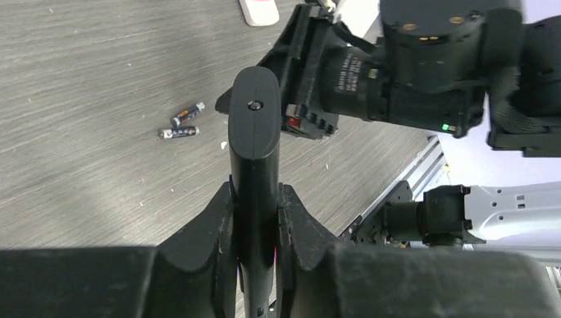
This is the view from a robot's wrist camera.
> From where the camera stands, is the surface at <266, 166> or the surface at <359, 48> closer? Reply in plain English.
That's the surface at <266, 166>.
> The surface at <545, 176> — depth? Reply in plain English.
Estimated at 71.1 centimeters.
> Give the depth of the surface at <230, 283> relative to the camera. Reply in plain English.
The depth is 9.7 centimeters.
> Distance of the surface at <277, 207> relative to the surface at <545, 176>? Reply in plain English.
~79.1 centimeters
